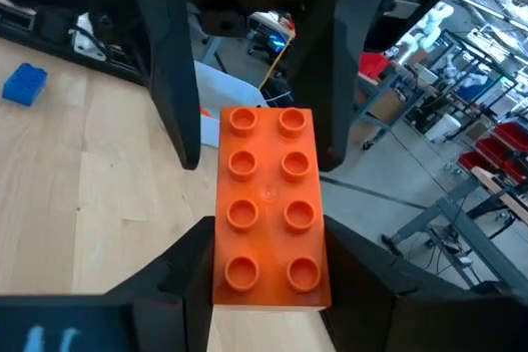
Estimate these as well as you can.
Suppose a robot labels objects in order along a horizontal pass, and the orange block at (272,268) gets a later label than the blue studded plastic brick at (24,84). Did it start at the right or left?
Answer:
left
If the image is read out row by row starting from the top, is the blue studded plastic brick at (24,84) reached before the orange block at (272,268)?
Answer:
yes
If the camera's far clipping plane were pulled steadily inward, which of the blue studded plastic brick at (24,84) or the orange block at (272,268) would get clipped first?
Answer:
the blue studded plastic brick
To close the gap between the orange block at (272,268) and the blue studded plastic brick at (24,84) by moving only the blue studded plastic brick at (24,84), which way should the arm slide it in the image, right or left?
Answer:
right
